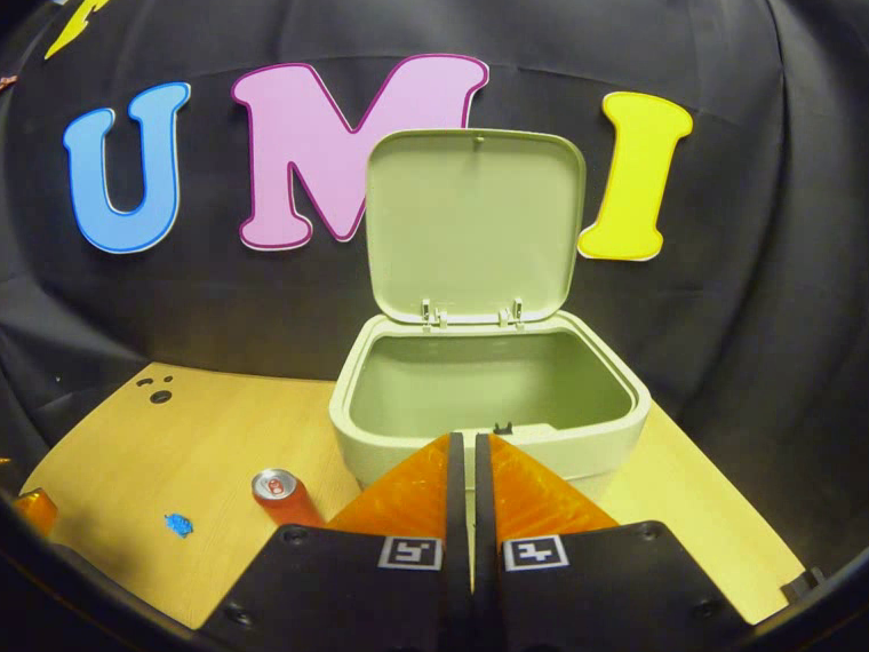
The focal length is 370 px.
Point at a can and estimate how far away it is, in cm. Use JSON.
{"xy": [282, 495], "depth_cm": 27.1}
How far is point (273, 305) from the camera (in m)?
0.527
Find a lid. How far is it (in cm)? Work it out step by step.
Pixel: (475, 225)
Endpoints: (366, 225), (580, 225)
Span in pixels = 580 - 366 = 214 px
Real span ~ 18.9 cm
Depth = focal length * real span / span in pixels = 370 * 18.9 / 214 = 32.7 cm
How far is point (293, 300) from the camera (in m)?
0.524
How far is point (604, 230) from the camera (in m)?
0.511
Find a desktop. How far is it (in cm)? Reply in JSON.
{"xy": [191, 443], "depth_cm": 42.1}
